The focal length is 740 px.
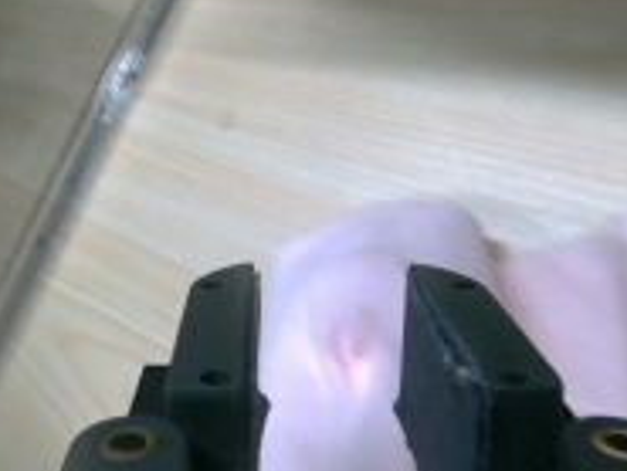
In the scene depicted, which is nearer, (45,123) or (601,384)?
(601,384)

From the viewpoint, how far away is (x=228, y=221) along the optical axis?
19.4 centimetres

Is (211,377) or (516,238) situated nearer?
(211,377)

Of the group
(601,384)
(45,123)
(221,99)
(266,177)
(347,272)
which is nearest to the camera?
(601,384)

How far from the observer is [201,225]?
0.658 feet

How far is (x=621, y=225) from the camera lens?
0.441 ft

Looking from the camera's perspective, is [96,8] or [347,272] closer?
[347,272]

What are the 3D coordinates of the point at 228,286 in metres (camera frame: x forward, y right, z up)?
(0.097, -0.011, -0.007)

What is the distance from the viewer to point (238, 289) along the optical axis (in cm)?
9.6

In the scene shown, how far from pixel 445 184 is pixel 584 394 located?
53mm

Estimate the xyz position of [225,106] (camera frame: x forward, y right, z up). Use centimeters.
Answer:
(21.4, -2.6, 3.7)

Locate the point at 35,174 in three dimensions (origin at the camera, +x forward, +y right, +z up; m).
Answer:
(0.263, -0.101, 0.022)

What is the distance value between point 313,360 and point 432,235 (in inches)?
1.33

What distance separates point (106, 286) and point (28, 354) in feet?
0.123

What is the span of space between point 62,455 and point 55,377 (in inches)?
0.98

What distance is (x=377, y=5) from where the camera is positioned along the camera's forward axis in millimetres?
193

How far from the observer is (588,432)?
0.072m

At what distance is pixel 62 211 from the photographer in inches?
9.54

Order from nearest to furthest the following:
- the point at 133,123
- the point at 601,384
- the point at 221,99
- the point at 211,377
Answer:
the point at 211,377 → the point at 601,384 → the point at 221,99 → the point at 133,123

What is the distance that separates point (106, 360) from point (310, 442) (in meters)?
0.089

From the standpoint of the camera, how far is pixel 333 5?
0.203m

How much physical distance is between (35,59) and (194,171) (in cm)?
12.9

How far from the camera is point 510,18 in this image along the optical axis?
6.55 inches
